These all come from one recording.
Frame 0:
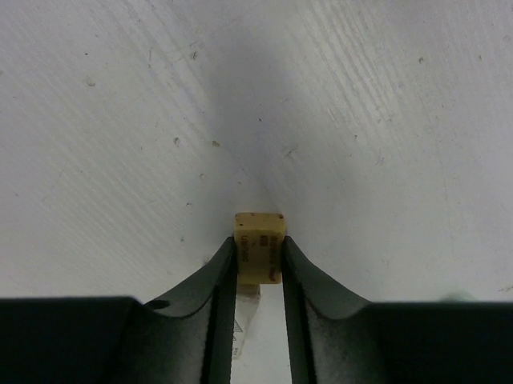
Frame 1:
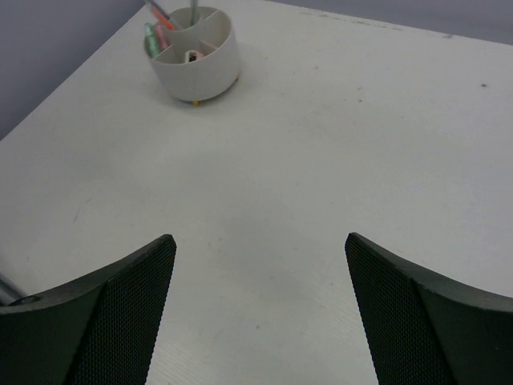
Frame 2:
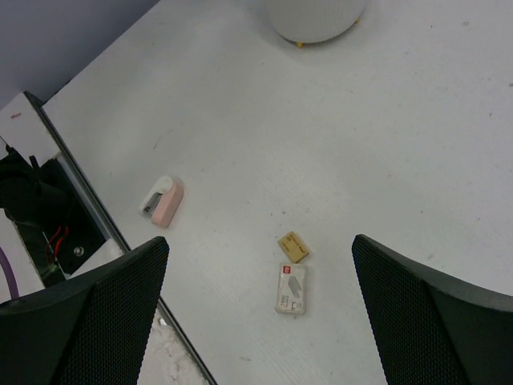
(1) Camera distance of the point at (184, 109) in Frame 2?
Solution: I'd say 0.491 m.
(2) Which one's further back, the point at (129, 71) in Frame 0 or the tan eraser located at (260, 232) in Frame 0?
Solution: Farther: the tan eraser located at (260, 232) in Frame 0
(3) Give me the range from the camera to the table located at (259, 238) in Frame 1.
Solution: 0.414 m or so.
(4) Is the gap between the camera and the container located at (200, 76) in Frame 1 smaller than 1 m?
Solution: yes
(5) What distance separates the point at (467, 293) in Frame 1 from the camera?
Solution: 0.079 m or so.
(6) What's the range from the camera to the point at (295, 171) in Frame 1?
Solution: About 0.456 m from the camera.
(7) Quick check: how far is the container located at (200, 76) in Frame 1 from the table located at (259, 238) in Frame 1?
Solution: About 0.268 m.
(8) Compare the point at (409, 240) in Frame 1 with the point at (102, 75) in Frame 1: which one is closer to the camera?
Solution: The closer one is the point at (409, 240) in Frame 1.
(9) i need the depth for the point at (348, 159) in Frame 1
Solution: Close to 0.454 m.
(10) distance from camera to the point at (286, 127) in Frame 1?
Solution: 0.498 m, roughly.
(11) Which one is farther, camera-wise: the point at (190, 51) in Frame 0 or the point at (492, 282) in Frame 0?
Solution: The point at (492, 282) in Frame 0, it's more distant.
